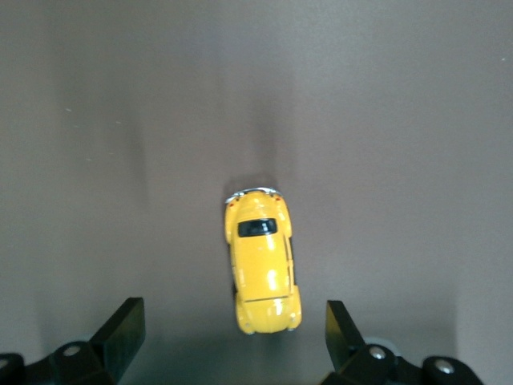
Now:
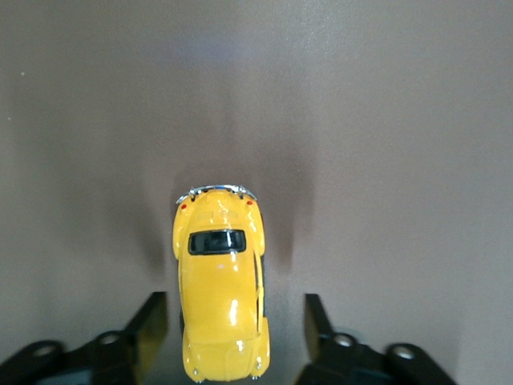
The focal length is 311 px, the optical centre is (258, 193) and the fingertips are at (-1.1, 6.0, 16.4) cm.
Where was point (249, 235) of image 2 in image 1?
[279, 222]
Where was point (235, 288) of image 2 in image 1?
[271, 261]
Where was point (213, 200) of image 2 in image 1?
[252, 199]
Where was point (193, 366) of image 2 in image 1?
[245, 321]
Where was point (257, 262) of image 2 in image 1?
[286, 241]
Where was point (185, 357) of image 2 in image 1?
[239, 315]
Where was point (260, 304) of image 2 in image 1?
[290, 272]
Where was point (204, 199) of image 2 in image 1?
[246, 198]
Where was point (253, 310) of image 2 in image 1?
[286, 277]
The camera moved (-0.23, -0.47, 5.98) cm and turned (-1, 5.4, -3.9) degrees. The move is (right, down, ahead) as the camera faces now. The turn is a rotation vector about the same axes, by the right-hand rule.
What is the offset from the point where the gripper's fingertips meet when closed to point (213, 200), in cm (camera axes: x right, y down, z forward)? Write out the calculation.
In image 1: (252, 199)
Lens distortion: small
Without the rotation = (252, 199) rotated by (1, -5.4, 3.9) degrees = (222, 192)
Shift in x = 222 − 213 = 9 px, too small to triangulate
Estimated depth ≈ 14.5 cm
Right of the camera = (x − centre x) × depth / focal length = (213 − 258) × 14.5 / 311 = -2.1 cm
Down from the camera = (y − centre y) × depth / focal length = (200 − 193) × 14.5 / 311 = 0.3 cm
Offset = (right, down, depth) − fingertips = (-2.1, 0.3, 14.5) − (-1.1, 6.0, 16.4) = (-1.0, -5.7, -1.9) cm
Between the fingers? no
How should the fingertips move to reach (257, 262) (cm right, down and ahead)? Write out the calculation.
In image 1: (286, 241)
Lens distortion: small
Without the rotation = (286, 241) rotated by (1, -5.4, 3.9) degrees = (253, 236)
Shift in y = 236 − 262 = -26 px
Pixels from centre = 236 − 193 = 43 px
Depth = (focal length × move down − pixels from centre × move ahead) / shift = (311 × (-0.47) − 43 × 5.98) / (-26) = (-146.17 − 257.14) / (-26) = -403.31 / (-26) = 15.5 cm
Right of the camera = (x − centre x) × depth / focal length = (257 − 258) × 15.5 / 311 = 0.0 cm
Down from the camera = (y − centre y) × depth / focal length = (262 − 193) × 15.5 / 311 = 3.4 cm
Offset = (right, down, depth) − fingertips = (0.0, 3.4, 15.5) − (-1.1, 6.0, 16.4) = (1.1, -2.6, -0.9) cm
Between the fingers? no
